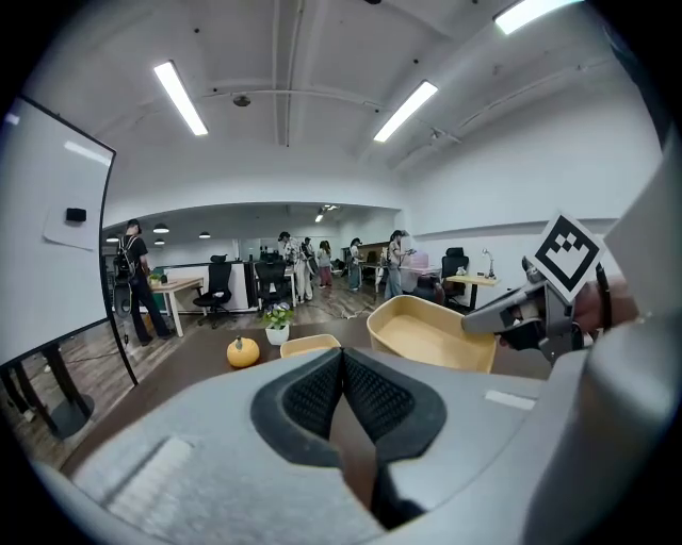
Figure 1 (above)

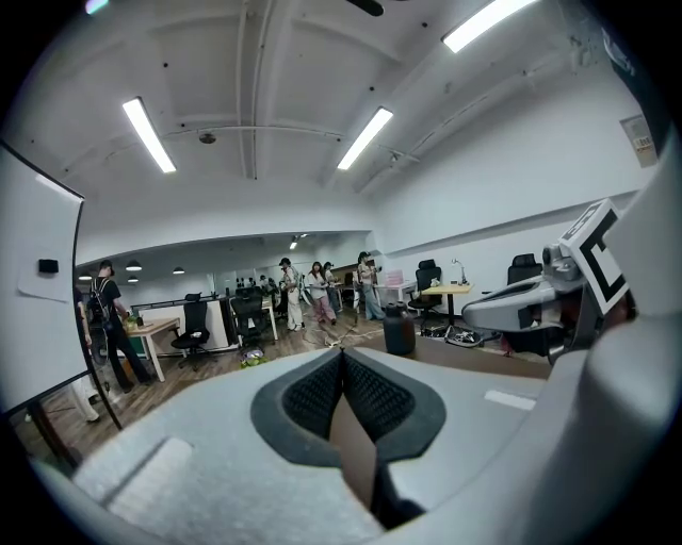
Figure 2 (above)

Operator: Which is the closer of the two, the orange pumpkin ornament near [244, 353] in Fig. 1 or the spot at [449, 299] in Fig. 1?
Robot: The orange pumpkin ornament near [244, 353] in Fig. 1.
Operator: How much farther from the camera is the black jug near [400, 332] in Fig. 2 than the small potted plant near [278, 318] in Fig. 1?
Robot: 0.09 m.
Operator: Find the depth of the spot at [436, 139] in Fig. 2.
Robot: About 2.04 m.
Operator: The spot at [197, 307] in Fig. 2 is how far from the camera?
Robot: About 2.16 m.
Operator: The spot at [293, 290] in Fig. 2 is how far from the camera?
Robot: About 3.54 m.
